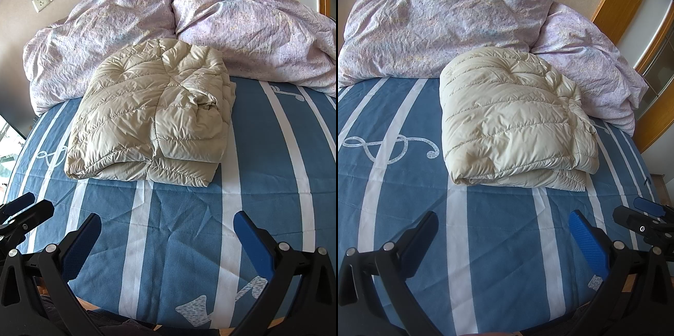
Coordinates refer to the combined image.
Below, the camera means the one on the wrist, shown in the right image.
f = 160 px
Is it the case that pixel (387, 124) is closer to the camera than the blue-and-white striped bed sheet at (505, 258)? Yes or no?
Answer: No
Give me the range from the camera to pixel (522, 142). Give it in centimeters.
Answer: 19.7cm
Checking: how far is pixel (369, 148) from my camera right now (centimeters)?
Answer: 20.1cm
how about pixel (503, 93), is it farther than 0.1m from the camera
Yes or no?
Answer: Yes
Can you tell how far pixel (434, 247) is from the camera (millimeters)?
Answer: 168mm
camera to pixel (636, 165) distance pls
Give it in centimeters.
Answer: 46.5cm
